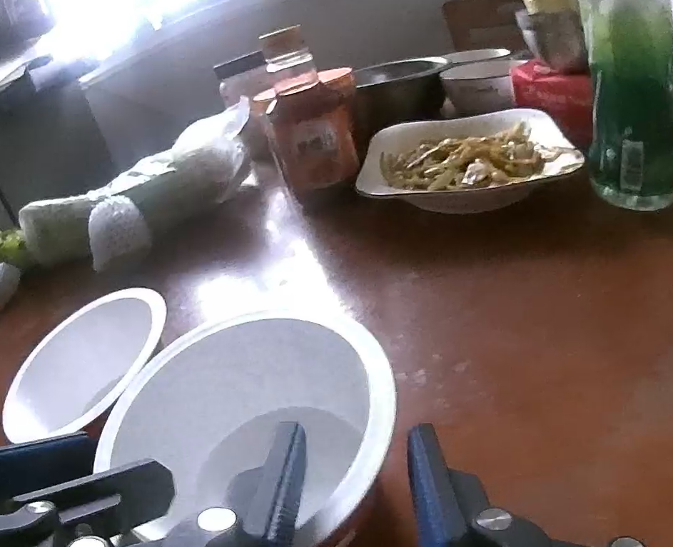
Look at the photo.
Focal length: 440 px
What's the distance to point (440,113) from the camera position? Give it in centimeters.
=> 50.3 cm
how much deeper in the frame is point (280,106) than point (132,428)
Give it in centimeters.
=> 18.3 cm
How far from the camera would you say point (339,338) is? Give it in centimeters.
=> 15.2 cm
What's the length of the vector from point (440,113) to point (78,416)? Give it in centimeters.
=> 48.5 cm
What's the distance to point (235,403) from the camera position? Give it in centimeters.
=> 17.8 cm
